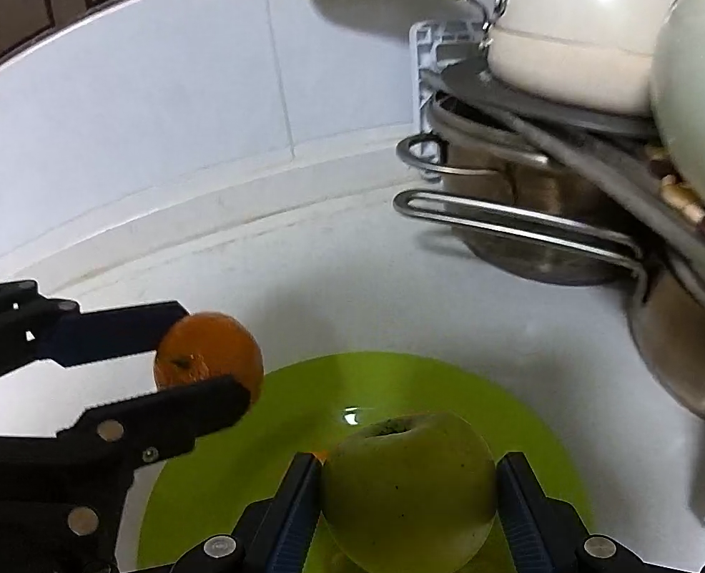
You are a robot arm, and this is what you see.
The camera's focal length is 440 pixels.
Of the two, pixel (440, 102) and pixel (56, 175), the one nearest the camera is pixel (440, 102).
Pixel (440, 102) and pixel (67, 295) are 40.1 cm apart.
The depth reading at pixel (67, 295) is 39.7 cm.
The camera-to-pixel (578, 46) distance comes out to 20.5 cm.
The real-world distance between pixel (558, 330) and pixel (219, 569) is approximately 26.5 cm.
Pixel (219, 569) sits 6.5 cm from the camera.
